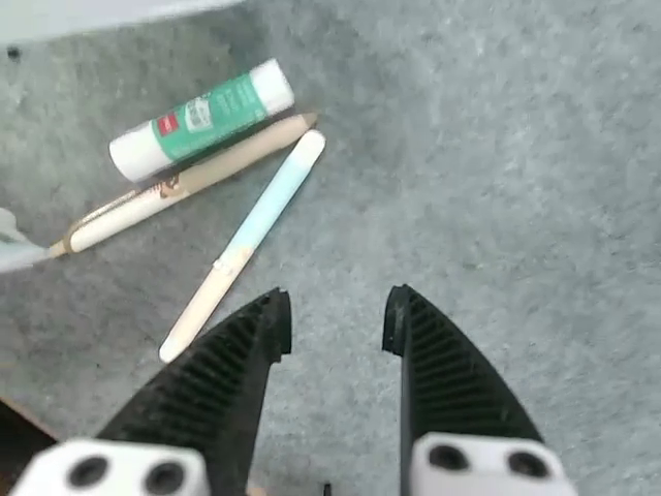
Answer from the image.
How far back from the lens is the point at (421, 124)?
about 21.3 cm

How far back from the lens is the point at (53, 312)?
about 23.9 cm

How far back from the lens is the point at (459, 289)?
about 24.0 cm

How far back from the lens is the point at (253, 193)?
about 22.1 cm

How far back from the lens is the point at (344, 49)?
about 20.2 cm

